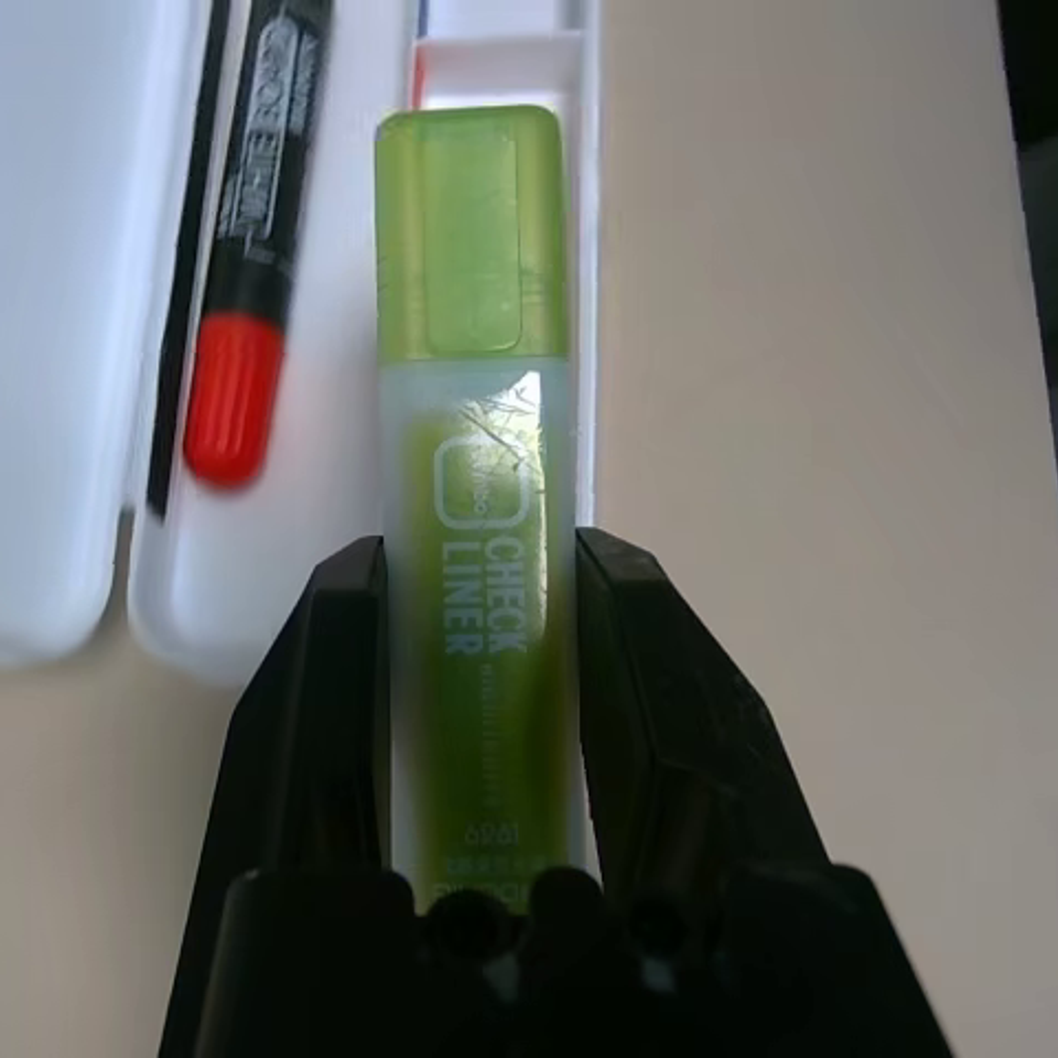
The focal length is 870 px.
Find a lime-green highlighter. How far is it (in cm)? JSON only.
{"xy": [472, 258], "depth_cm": 10.6}
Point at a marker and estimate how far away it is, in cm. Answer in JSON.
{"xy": [239, 353], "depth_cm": 17.3}
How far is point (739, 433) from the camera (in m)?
0.172
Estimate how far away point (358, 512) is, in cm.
17.2
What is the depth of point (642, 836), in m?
0.079
